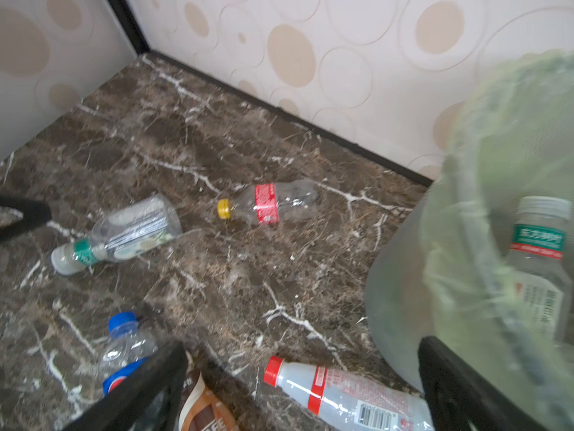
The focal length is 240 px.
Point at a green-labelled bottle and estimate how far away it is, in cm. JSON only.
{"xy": [122, 235], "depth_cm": 34.5}
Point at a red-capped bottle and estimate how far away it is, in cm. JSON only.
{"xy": [349, 395], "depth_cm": 27.7}
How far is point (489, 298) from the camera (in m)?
0.10
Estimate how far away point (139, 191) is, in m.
0.43
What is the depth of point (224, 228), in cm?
41.0
